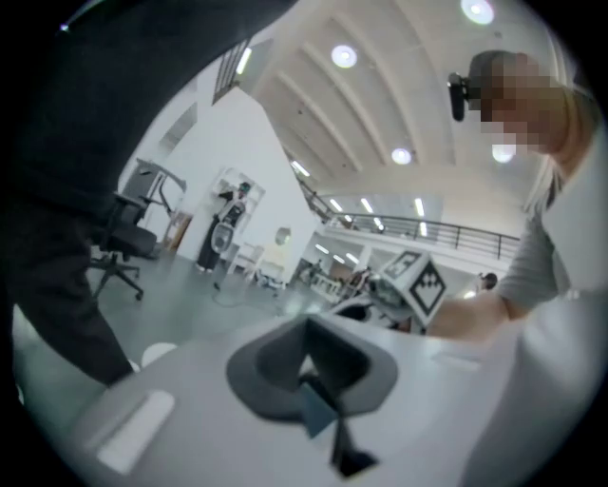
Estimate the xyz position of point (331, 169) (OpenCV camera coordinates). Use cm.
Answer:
(139.8, -399.5, 723.9)

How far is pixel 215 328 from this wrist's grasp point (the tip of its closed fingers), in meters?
1.360

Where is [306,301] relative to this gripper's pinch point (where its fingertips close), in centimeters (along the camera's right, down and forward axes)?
(1.9, 149.2, 354.4)

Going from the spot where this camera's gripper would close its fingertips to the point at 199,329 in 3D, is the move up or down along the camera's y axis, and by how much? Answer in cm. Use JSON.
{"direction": "down", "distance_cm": 63.3}

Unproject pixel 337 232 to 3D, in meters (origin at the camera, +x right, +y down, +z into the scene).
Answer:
(1.348, -0.438, 5.868)

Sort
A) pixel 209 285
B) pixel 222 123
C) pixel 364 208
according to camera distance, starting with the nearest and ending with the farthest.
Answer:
1. pixel 209 285
2. pixel 222 123
3. pixel 364 208

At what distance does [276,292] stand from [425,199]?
22.247 ft

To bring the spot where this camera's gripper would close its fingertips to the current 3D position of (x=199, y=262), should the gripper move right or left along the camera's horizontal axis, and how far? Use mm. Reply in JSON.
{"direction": "left", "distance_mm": 1645}

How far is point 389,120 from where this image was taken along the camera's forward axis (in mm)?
3602

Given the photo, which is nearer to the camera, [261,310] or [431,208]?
[261,310]

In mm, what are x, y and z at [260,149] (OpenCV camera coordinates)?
(-990, -2075, 2782)

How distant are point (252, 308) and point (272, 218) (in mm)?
2112

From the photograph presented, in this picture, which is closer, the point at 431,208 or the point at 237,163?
the point at 237,163

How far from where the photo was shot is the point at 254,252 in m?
3.039

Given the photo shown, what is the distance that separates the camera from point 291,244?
3.834 m

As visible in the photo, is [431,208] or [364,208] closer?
[431,208]

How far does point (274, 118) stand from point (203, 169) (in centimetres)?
538.9

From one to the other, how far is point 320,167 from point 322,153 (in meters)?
1.065

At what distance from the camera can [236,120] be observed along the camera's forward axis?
7.618 feet

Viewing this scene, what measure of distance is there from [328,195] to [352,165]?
6.646ft

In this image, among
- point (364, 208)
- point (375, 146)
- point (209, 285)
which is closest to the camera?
point (209, 285)

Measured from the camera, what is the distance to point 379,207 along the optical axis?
24.237 ft

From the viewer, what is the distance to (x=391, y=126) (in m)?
3.770

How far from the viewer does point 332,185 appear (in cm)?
739.9

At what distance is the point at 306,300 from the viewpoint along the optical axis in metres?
3.769

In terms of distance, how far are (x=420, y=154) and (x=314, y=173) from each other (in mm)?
5651

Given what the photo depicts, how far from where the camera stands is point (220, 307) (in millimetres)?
1351
